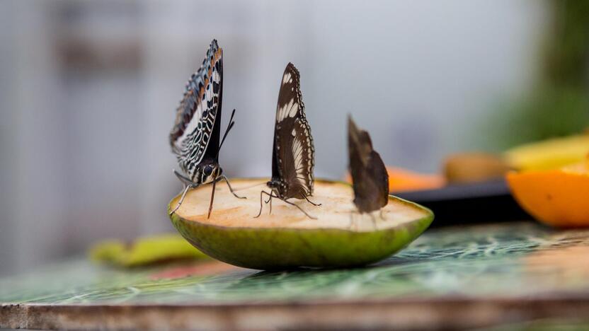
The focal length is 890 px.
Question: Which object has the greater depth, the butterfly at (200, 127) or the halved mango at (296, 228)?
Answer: The butterfly.

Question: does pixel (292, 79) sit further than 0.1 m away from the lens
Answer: Yes.

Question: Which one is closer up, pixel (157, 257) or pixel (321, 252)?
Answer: Pixel (321, 252).

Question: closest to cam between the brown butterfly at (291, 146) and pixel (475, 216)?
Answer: The brown butterfly at (291, 146).

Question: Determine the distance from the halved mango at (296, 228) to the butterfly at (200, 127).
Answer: 0.082 m.

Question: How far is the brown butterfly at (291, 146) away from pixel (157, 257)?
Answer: 0.196 m.

